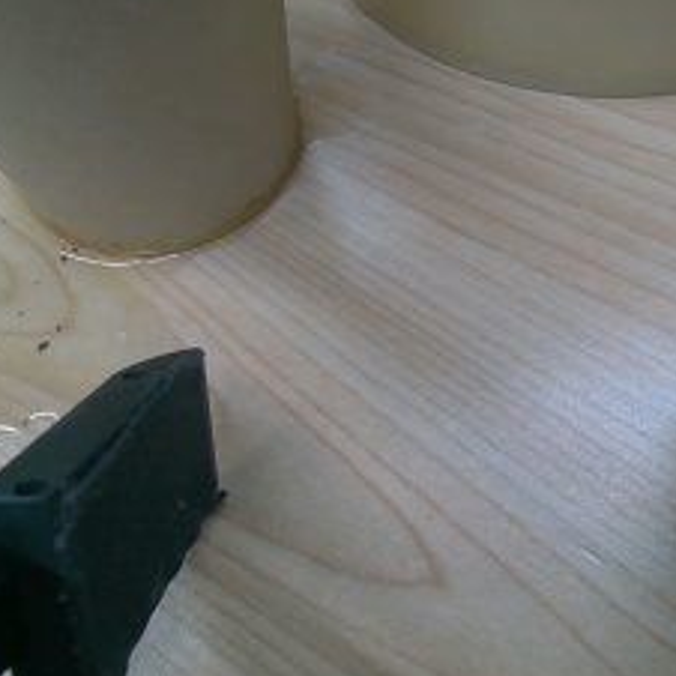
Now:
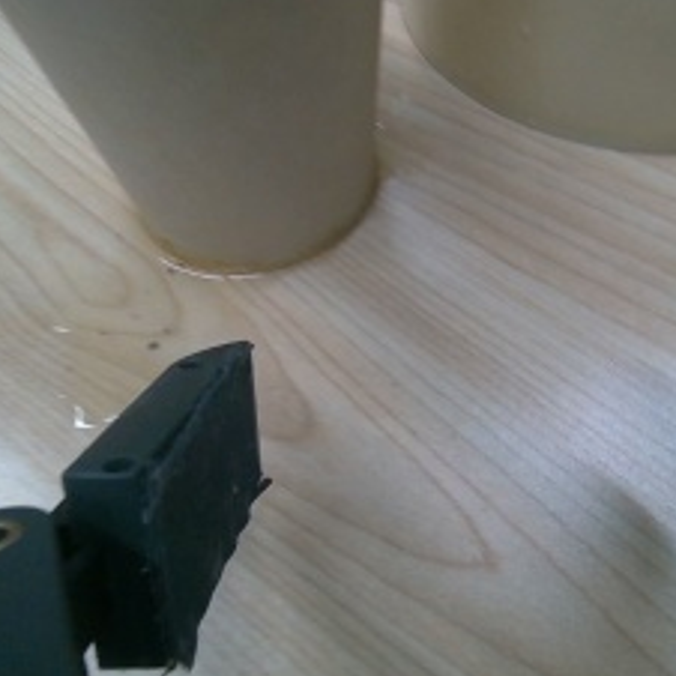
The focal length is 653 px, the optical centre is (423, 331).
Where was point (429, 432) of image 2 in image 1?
[364, 428]
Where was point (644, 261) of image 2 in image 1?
[607, 219]
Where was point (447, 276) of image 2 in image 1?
[383, 247]
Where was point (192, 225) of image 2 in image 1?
[75, 203]
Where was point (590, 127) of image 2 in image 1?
[541, 69]
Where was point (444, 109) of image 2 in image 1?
[377, 59]
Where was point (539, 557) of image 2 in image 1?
[496, 569]
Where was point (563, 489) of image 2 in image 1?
[522, 486]
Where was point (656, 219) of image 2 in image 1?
[619, 171]
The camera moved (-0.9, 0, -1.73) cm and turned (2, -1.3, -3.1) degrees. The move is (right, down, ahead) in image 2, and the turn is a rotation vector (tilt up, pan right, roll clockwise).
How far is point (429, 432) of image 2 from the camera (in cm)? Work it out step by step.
Same point in image 1: (364, 428)
Lens distortion: small
Corrected for the turn = (364, 428) rotated by (-2, 1.3, 3.1) degrees = (373, 448)
Disparity in x = 373 − 429 = -56 px
Pixels from centre = 373 − 423 = -50 px
Depth = (focal length × move right − pixels from centre × move ahead) / disparity = (653 × (-0.9) − (-50) × (-1.73)) / (-56) = (-587.7 − 86.5) / (-56) = -674.2 / (-56) = 12.0 cm
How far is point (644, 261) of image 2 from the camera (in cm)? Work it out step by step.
Same point in image 1: (607, 219)
Lens distortion: small
Corrected for the turn = (607, 219) rotated by (-2, 1.3, 3.1) degrees = (627, 252)
Disparity in x = 627 − 644 = -17 px
Pixels from centre = 627 − 423 = 204 px
Depth = (focal length × move right − pixels from centre × move ahead) / disparity = (653 × (-0.9) − 204 × (-1.73)) / (-17) = (-587.7 − (-352.92)) / (-17) = -234.78 / (-17) = 13.8 cm
